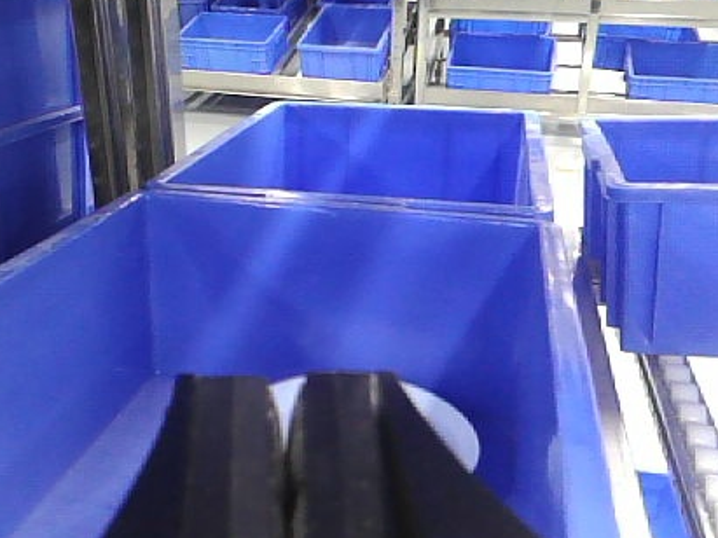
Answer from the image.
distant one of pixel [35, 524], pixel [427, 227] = pixel [427, 227]
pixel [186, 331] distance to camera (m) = 0.73
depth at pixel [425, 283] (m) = 0.69
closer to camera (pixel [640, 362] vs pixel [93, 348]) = pixel [93, 348]
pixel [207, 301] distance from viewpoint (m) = 0.72
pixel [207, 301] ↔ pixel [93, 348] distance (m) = 0.12
